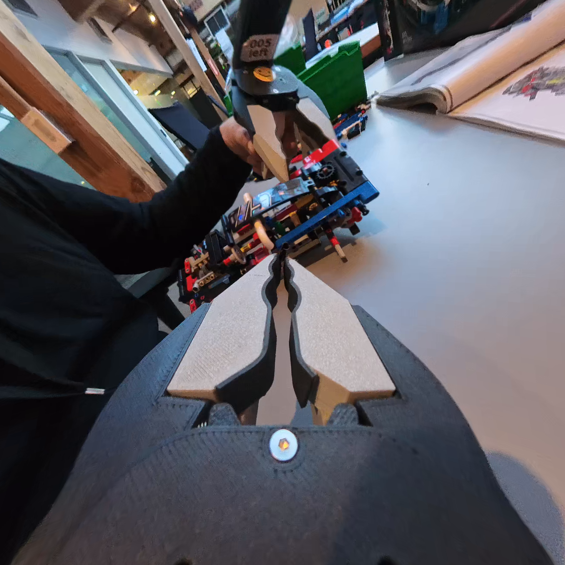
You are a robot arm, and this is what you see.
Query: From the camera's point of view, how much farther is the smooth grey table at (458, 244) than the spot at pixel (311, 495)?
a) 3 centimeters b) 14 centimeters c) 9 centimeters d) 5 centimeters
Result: b
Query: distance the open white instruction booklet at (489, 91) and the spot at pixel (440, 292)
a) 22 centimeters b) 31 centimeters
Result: b
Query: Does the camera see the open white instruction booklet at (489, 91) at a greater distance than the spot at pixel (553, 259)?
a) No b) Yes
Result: b
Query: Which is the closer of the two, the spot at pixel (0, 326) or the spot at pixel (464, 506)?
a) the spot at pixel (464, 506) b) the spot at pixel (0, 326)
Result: a
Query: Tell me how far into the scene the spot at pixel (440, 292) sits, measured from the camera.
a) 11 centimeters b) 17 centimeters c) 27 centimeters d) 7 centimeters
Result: b
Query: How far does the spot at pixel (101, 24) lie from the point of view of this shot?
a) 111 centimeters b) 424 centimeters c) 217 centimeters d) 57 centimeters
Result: b
